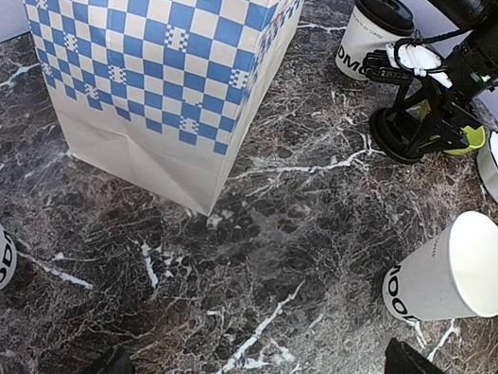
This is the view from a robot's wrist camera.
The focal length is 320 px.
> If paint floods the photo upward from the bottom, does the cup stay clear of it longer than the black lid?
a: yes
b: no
b
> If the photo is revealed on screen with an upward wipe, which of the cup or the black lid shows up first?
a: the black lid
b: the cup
b
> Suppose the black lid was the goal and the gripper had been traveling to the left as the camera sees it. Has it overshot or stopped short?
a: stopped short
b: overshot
b
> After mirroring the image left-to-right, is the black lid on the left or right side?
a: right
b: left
b
